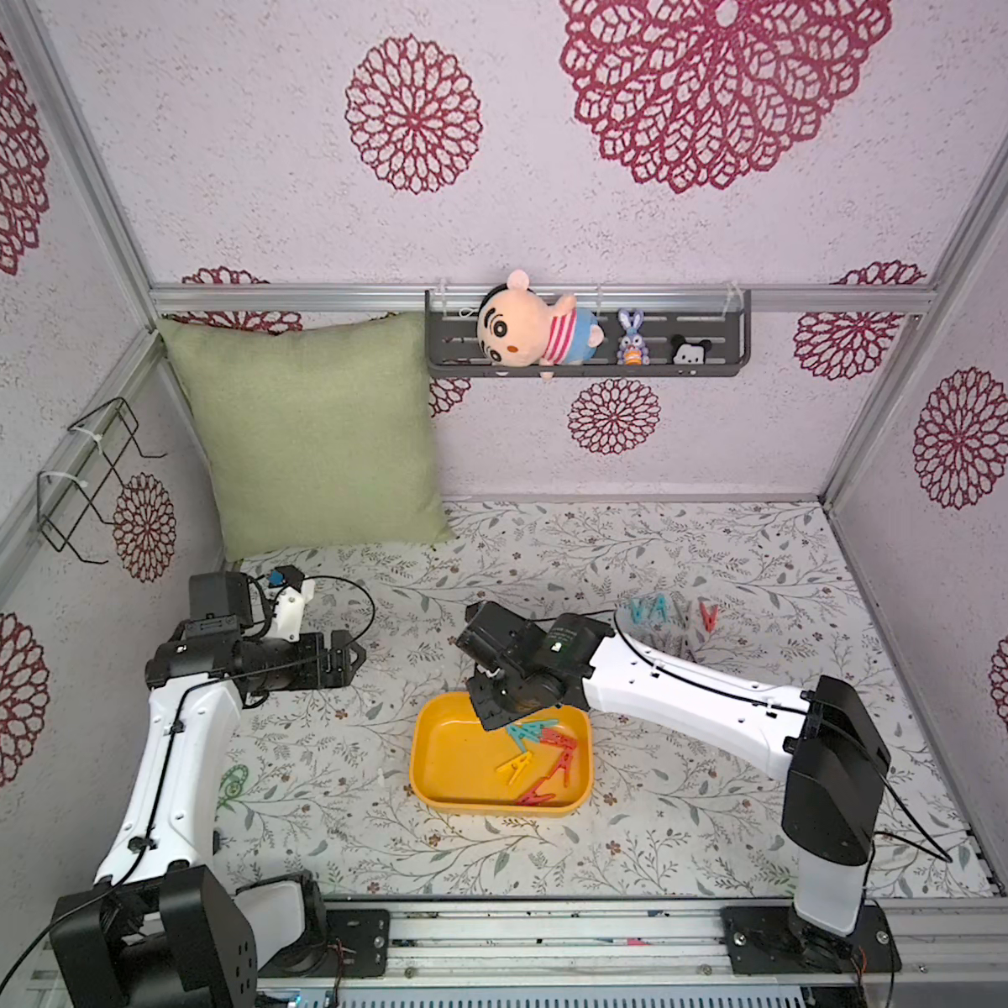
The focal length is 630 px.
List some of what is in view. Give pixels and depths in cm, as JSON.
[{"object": "green cushion", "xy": [354, 406], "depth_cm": 96.7}]
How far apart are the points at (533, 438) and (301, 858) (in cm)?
79.2
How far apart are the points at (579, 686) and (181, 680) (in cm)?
34.5
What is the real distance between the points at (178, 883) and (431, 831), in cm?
48.3
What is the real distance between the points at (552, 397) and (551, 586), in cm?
33.9
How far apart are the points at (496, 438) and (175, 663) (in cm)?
76.0
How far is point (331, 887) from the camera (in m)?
0.80
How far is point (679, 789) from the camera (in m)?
0.88
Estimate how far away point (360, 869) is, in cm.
81.3
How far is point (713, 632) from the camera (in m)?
1.05
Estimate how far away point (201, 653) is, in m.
0.56
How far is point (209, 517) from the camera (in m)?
1.13
